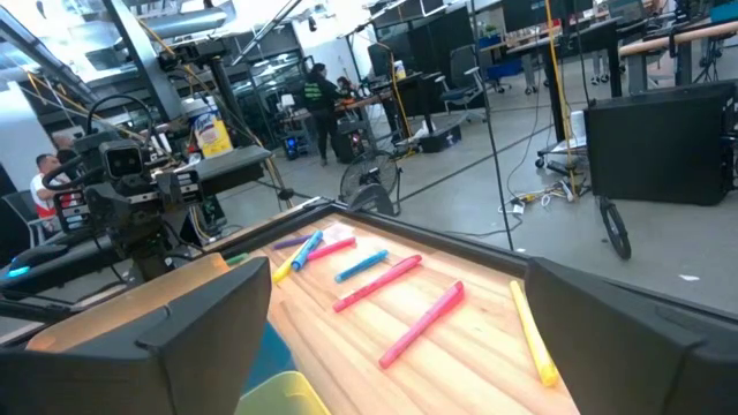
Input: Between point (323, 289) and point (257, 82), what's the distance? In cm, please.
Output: About 553 centimetres apart.
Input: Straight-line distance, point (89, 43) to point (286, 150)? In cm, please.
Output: 276 centimetres
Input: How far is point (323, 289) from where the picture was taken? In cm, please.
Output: I'd estimate 52 centimetres.
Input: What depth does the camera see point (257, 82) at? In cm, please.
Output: The depth is 545 centimetres.
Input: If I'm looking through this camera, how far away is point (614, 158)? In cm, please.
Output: It's roughly 216 centimetres from the lens.
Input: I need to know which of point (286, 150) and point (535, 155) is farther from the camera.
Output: Point (286, 150) lies farther out.
